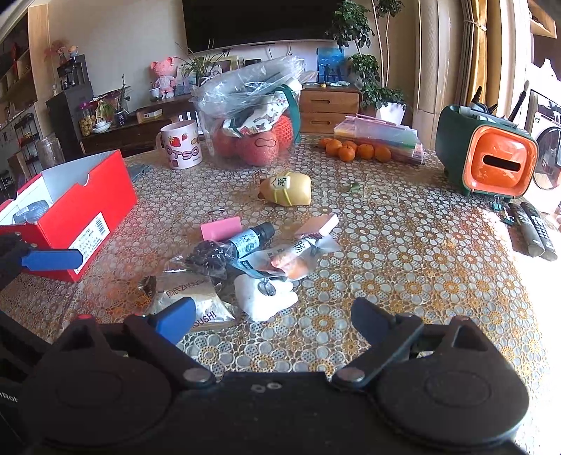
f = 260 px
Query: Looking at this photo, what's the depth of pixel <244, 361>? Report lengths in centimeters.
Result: Roughly 20.1 centimeters.
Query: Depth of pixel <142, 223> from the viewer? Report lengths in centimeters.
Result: Estimated at 37.4 centimeters.
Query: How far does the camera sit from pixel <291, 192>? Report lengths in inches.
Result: It's about 13.6 inches away.
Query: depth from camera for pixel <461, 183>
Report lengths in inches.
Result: Looks like 14.1 inches.
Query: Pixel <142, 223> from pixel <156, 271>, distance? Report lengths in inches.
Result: I'd say 4.9 inches.
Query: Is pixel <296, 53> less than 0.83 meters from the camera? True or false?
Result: False
